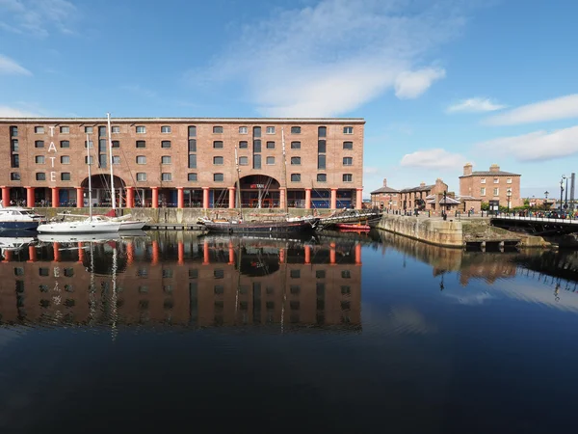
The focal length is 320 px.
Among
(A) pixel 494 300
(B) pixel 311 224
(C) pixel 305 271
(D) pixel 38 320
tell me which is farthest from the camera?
(B) pixel 311 224

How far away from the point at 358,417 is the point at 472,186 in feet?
226

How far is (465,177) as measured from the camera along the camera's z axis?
67625 mm

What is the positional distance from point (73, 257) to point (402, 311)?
86.6 ft

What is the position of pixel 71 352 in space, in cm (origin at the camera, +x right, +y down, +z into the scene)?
(-707, 440, 1048)

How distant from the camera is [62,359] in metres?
10.0

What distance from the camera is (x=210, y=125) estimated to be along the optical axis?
57.0 m

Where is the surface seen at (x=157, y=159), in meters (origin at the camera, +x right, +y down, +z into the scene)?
(-23.25, -10.13, 56.97)

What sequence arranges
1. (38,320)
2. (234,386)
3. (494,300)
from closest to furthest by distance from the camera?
(234,386) < (38,320) < (494,300)

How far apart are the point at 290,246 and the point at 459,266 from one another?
16809mm

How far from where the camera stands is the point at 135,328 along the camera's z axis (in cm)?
1249

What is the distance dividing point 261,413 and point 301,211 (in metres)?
48.0

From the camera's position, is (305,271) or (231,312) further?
(305,271)

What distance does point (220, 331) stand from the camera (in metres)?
12.3

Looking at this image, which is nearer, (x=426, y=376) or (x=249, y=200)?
(x=426, y=376)

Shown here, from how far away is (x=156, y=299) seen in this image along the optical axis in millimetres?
16141

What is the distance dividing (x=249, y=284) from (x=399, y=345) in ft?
33.4

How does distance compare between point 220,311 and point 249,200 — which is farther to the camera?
point 249,200

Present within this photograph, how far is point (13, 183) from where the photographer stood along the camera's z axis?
5659cm

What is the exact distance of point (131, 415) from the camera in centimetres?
749

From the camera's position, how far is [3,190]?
187 feet

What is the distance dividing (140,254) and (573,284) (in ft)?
107

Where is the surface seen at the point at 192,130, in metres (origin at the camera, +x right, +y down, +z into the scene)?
(-17.28, -15.39, 57.50)
